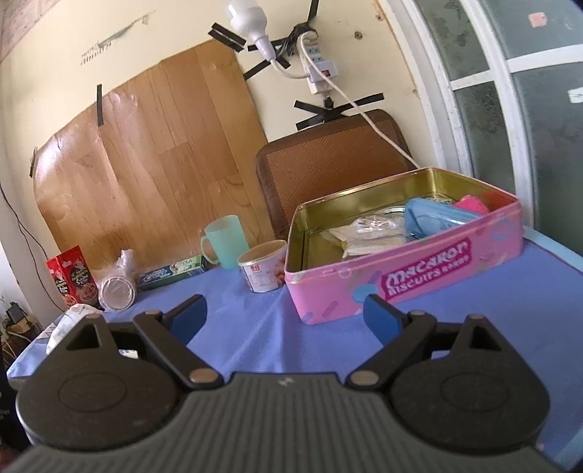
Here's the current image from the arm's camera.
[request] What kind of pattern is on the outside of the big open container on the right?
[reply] Pale floral designs on pink
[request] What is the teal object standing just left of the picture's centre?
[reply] It is a mug with a handle.
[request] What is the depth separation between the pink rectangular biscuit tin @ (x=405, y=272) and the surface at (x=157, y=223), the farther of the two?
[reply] 15.2 inches
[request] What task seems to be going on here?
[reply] The gripper seems to be putting items into an open container or taking them out of it.
